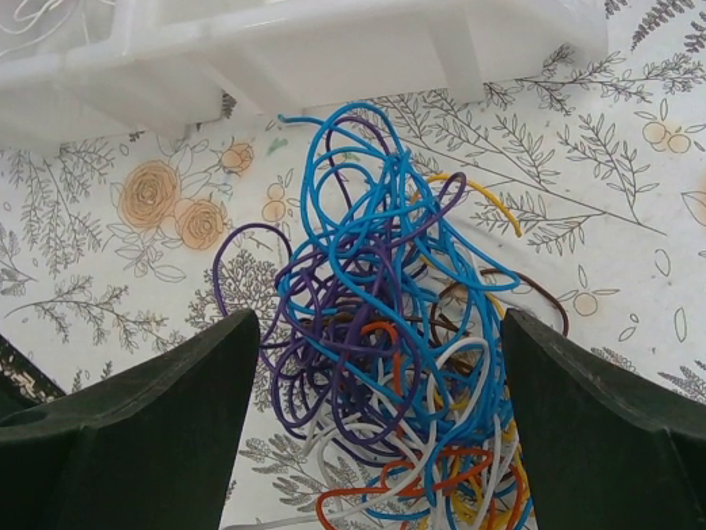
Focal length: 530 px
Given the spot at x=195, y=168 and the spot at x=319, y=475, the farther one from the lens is the spot at x=195, y=168.
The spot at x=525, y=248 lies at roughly 22.1 cm from the camera.
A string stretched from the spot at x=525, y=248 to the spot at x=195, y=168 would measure 17.7 cm.
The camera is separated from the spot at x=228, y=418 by 12.4 cm.
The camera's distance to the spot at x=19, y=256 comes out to 32.4 cm.
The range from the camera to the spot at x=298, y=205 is 26.3 cm.
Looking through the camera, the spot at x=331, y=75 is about 23.3 cm away.
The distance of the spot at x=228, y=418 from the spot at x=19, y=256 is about 26.5 cm.
